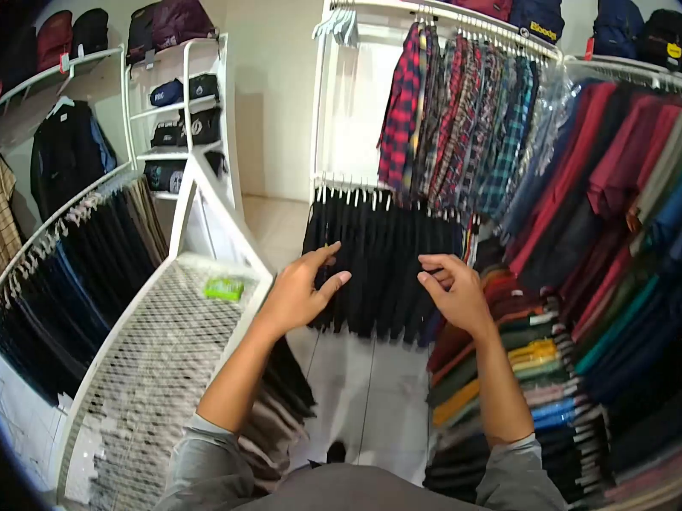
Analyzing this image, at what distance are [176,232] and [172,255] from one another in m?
0.098

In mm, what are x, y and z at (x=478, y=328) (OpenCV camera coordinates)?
(195, 106, 328)

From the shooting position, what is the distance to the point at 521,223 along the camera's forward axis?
28.98 inches

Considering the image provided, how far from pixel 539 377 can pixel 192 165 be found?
1175 millimetres

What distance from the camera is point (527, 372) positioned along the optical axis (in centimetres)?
63.2

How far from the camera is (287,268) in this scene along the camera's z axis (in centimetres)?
37.5

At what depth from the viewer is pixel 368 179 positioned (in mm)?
1309

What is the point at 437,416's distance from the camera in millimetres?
1156

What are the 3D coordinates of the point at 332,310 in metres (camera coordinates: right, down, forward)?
(-0.050, 0.324, 1.539)

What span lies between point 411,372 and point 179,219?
61.01 inches

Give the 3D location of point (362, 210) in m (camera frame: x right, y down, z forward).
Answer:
(0.106, -0.222, 1.295)

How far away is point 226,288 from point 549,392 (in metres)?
0.997

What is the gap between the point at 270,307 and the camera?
351 mm

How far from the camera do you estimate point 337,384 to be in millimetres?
1523

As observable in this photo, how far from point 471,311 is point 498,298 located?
0.856m

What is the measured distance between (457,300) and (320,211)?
3.417 ft

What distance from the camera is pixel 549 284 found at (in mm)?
625

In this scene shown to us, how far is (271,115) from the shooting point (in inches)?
94.60
